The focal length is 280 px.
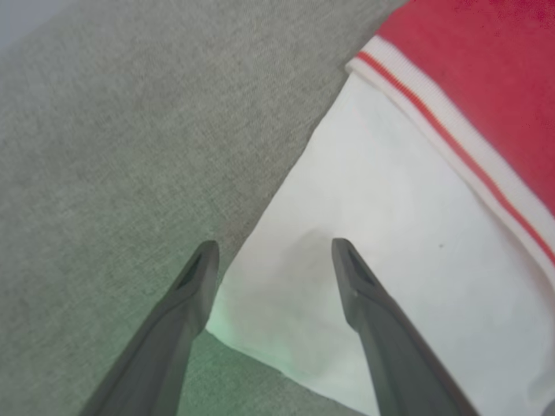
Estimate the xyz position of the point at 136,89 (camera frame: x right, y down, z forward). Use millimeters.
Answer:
(-75, -63, 149)

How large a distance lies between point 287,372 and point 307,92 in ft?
0.43

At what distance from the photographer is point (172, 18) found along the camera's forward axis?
156 millimetres

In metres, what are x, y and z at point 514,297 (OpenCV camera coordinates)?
(0.105, 0.040, 0.124)

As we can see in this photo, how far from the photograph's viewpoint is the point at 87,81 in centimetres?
15.1

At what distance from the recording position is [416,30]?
138 mm

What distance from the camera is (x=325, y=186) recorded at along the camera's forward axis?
131 millimetres

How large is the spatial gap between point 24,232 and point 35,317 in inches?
1.66

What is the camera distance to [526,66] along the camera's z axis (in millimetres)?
133

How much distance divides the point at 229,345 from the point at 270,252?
0.04 meters

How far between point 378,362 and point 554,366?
0.377 ft

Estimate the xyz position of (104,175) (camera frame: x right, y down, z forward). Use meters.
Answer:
(-0.087, -0.016, 0.141)

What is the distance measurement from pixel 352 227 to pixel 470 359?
0.251ft

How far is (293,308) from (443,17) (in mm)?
164

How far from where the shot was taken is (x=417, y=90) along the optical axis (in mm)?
134

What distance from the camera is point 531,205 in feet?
0.41

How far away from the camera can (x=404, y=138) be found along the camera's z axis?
0.14 m

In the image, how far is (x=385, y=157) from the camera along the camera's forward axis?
0.13 m
